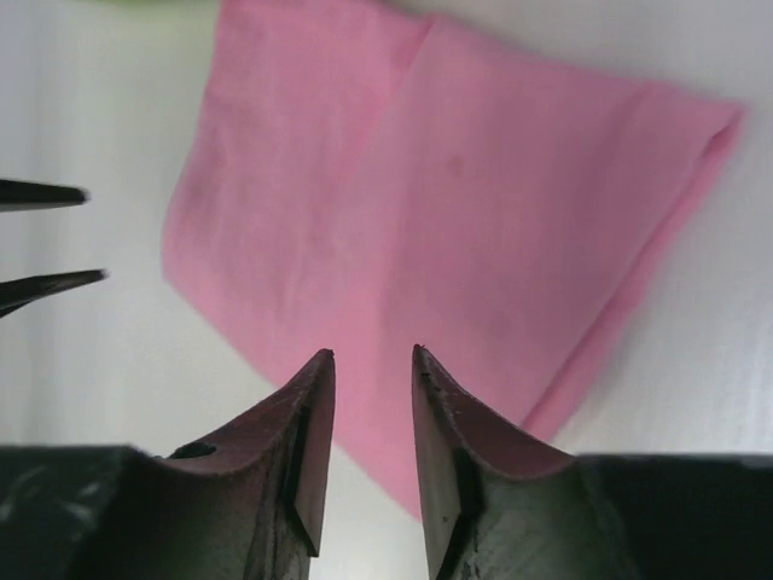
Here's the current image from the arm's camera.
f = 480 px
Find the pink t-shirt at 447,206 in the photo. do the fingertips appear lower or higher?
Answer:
lower
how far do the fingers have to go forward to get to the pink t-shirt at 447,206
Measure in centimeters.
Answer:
9.9 centimetres
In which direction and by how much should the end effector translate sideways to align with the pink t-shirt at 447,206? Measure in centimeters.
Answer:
right: 3.4 centimetres
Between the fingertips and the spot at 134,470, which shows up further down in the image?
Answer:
the spot at 134,470
